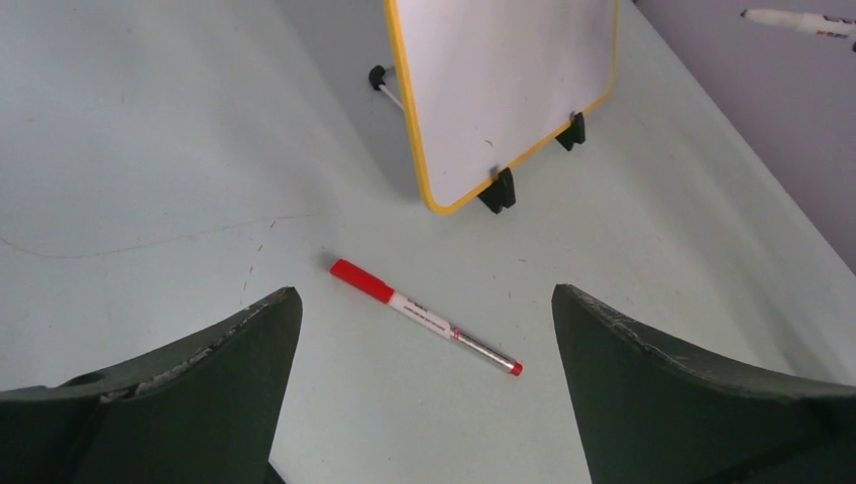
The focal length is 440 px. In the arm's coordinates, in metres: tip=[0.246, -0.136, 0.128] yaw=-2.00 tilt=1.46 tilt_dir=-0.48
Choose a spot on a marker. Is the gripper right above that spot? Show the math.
Marker: at (346, 271)
Going straight down, the gripper lands at: (343, 388)
Gap right in the image: about -0.008 m
Gap up in the image: about 0.068 m
Image right, in the arm's axes = (cos(yaw), sin(yaw)) = (cos(-2.00), sin(-2.00)) = (-0.416, -0.909)
Image up, in the arm's axes = (-sin(yaw), cos(yaw)) = (0.909, -0.416)
Move = gap right * image right + gap up * image up = -0.008 * (-0.416, -0.909) + 0.068 * (0.909, -0.416) = (0.065, -0.021) m
Goal = tip + move = (0.246, -0.136) + (0.065, -0.021) = (0.311, -0.157) m
Distance to move = sqrt(0.065^2 + (-0.021)^2) = 0.068 m
Lined up (within 0.02 m)? 0.068 >= 0.02, so no
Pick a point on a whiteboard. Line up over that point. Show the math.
Whiteboard: at (507, 61)
Going straight down, the gripper lands at: (343, 388)
Gap right in the image: about 0.081 m
Gap up in the image: about 0.233 m
Image right, in the arm's axes = (cos(yaw), sin(yaw)) = (cos(-2.00), sin(-2.00)) = (-0.416, -0.909)
Image up, in the arm's axes = (-sin(yaw), cos(yaw)) = (0.909, -0.416)
Move = gap right * image right + gap up * image up = 0.081 * (-0.416, -0.909) + 0.233 * (0.909, -0.416) = (0.178, -0.171) m
Goal = tip + move = (0.246, -0.136) + (0.178, -0.171) = (0.424, -0.307) m
Distance to move = sqrt(0.178^2 + (-0.171)^2) = 0.247 m
Already lined up (within 0.02 m)? 0.247 >= 0.02, so no
